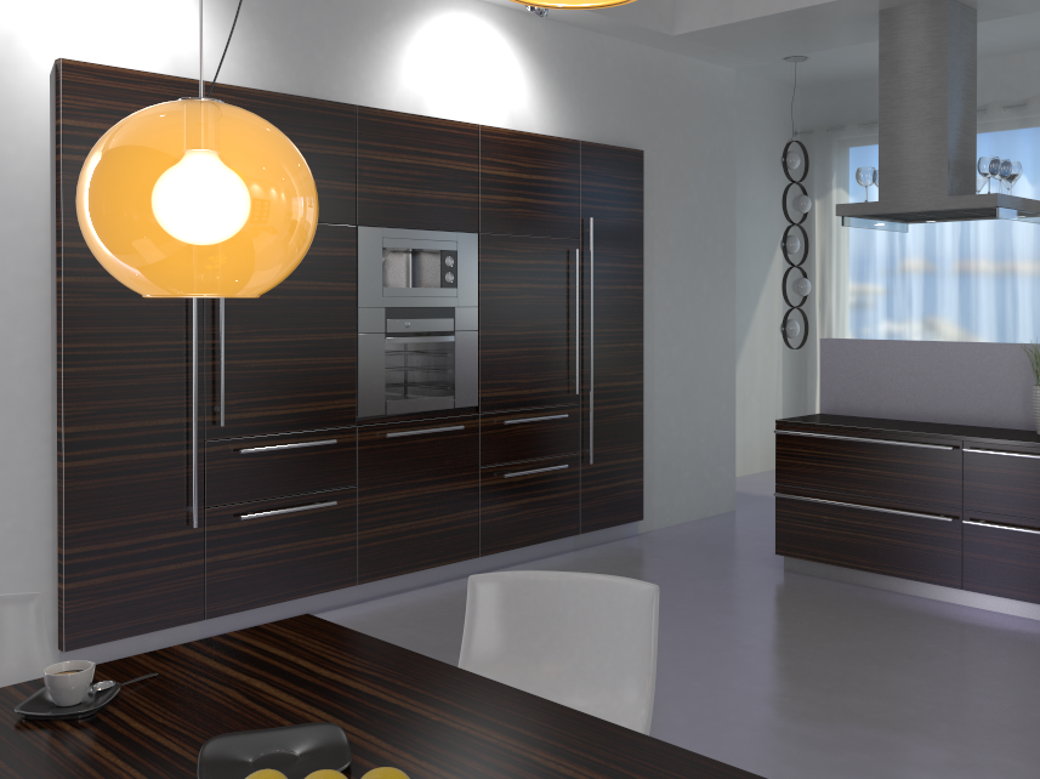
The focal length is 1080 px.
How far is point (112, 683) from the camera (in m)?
2.040
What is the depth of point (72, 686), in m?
1.935
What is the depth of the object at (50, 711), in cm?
195.8
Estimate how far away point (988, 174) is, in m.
5.915
